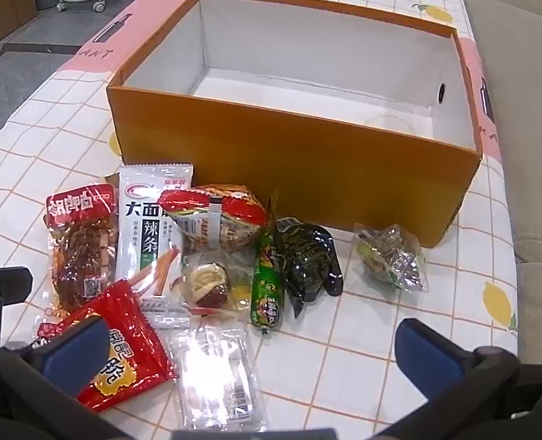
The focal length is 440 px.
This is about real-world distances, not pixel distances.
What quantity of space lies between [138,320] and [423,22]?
1.298ft

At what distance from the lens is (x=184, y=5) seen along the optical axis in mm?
437

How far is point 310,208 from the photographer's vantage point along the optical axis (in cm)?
35.8

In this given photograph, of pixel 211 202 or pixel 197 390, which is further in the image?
pixel 211 202

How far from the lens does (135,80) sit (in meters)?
0.38

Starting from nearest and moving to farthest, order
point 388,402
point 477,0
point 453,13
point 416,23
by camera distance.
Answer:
1. point 388,402
2. point 416,23
3. point 453,13
4. point 477,0

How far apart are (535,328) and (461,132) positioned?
0.19 meters

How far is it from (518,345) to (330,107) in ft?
1.04

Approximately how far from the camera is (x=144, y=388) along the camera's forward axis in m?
0.29

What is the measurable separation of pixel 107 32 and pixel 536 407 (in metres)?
0.70

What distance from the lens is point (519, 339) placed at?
1.121 ft

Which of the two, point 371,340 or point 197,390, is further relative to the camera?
point 371,340

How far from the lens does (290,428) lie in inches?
11.06

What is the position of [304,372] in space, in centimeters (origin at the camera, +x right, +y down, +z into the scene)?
(2.5, 11.0, 30.6)

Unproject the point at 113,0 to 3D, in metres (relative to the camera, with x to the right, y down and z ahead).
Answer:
(-0.626, -0.884, 1.551)

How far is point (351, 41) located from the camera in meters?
0.45

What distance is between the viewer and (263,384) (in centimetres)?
30.1

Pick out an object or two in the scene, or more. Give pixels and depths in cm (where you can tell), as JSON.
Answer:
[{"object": "orange box", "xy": [297, 161], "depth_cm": 32.2}, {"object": "clear packet", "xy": [218, 377]}]
